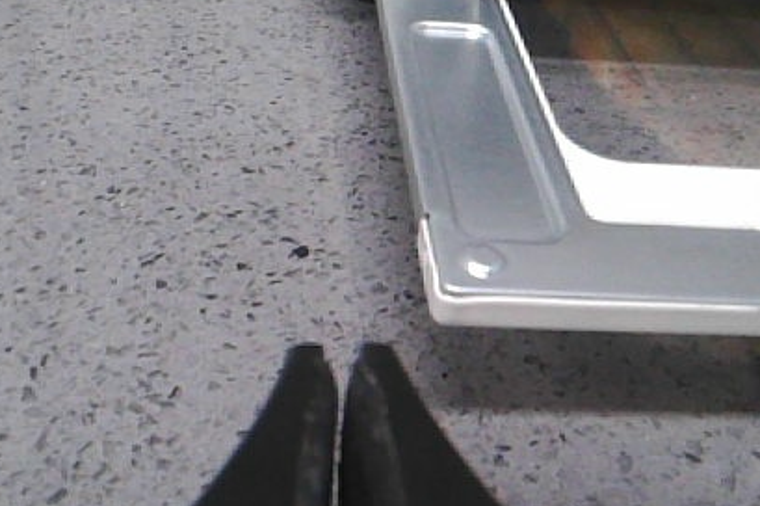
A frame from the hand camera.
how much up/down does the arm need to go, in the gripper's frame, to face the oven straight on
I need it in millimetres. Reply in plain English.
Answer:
Approximately 6 millimetres up.
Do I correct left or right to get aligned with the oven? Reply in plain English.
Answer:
It's right for the oven.
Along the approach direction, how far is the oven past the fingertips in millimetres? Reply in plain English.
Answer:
The oven is 69 millimetres ahead.
